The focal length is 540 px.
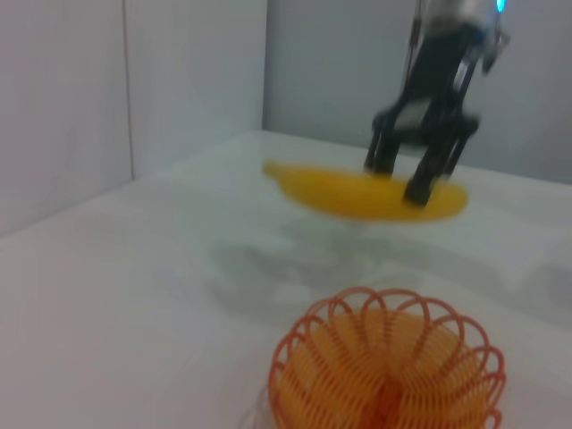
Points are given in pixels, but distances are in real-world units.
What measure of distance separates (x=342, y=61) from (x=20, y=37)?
543 millimetres

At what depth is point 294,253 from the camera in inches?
21.51

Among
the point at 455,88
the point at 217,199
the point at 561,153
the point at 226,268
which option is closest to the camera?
the point at 455,88

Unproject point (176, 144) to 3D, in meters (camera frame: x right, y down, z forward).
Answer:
(-0.146, -0.103, 0.770)

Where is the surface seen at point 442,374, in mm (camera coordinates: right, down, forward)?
(107, 104, 361)

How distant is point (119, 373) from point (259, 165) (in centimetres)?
46.8

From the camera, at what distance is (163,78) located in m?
0.71

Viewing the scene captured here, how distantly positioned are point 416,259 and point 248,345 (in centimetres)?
22.2

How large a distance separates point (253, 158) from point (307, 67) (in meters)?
0.22

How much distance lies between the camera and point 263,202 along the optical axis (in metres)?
0.67

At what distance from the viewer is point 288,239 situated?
0.58 meters

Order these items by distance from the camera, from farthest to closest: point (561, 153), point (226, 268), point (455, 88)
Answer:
point (561, 153) > point (226, 268) > point (455, 88)

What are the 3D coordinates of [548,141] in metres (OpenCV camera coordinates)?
(0.414, -0.116, 0.849)

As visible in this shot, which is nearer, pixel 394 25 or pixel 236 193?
pixel 236 193

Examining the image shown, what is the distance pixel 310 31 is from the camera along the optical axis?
3.004 ft

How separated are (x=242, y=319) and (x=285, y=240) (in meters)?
0.15

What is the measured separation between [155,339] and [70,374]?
6.4 cm

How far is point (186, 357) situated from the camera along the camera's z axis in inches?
15.30

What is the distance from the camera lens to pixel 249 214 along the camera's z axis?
62.8 centimetres

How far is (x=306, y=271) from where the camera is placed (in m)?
0.52

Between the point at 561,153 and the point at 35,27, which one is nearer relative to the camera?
the point at 35,27

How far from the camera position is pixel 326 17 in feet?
2.94

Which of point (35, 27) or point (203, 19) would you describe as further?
point (203, 19)
